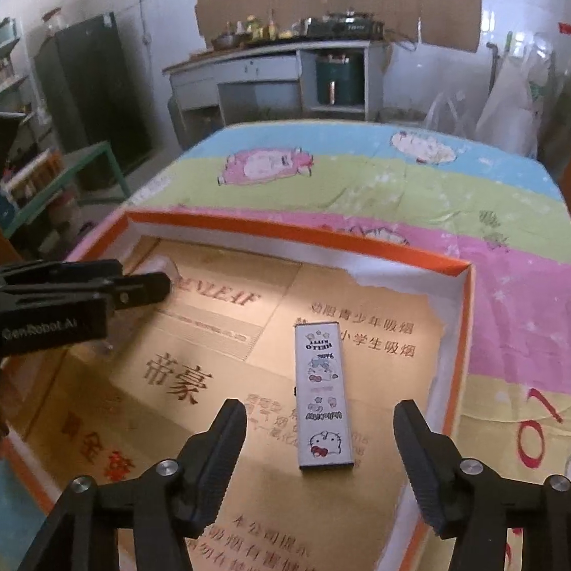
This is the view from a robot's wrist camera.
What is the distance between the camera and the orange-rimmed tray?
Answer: 17.1 centimeters, roughly.
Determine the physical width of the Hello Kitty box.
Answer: Probably around 2.4 centimeters.
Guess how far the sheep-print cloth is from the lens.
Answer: Estimated at 28.1 centimeters.
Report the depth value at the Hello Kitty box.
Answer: Close to 14.7 centimeters.
